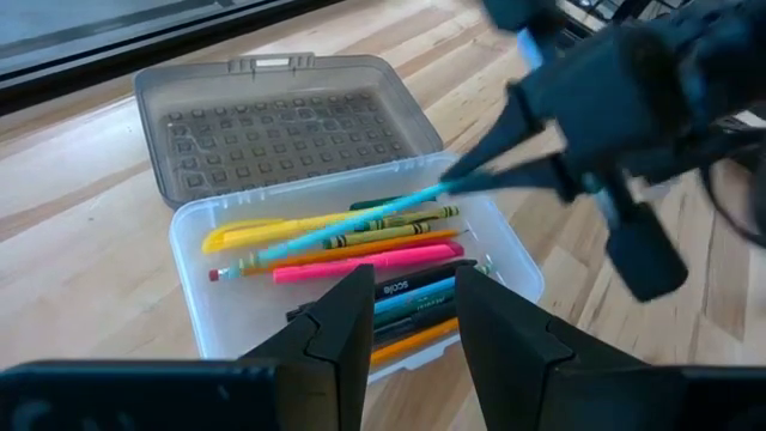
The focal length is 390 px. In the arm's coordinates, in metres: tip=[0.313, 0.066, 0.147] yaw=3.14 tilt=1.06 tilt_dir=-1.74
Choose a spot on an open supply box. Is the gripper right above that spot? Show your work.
Open supply box: pixel (503, 259)
Where the gripper would land: (329, 412)
Offset right in the picture: about 0.119 m
Offset up in the picture: about 0.109 m
Picture right, in the arm's axes = (cos(yaw), sin(yaw)) = (cos(3.14), sin(3.14)) = (-1.000, 0.002)
Picture up, in the arm's axes = (-sin(yaw), cos(yaw)) = (-0.002, -1.000)
Move = offset right * picture right + offset up * picture up = 0.119 * (-1.000, 0.002) + 0.109 * (-0.002, -1.000) = (-0.119, -0.109) m
Goal = tip + move = (0.313, 0.066) + (-0.119, -0.109) = (0.194, -0.043) m
Length of the move = sqrt((-0.119)^2 + (-0.109)^2) = 0.161 m
Lined up (within 0.02 m)? 0.161 >= 0.02, so no
